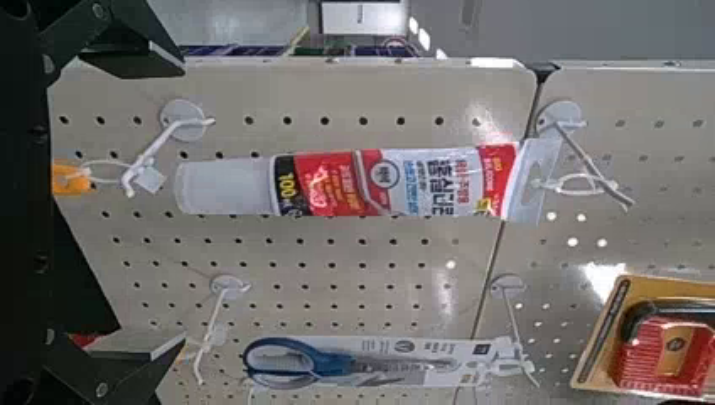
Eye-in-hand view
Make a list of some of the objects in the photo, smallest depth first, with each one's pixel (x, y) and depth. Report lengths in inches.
- red white sealant tube: [483, 179]; 7.6 in
- orange plastic object: [68, 179]; 8.4 in
- white pegboard hook: [181, 120]; 10.3 in
- white pegboard hook: [559, 118]; 10.7 in
- blue handled scissors: [275, 363]; 11.7 in
- orange plastic object: [656, 363]; 11.8 in
- white pegboard hook: [506, 286]; 14.5 in

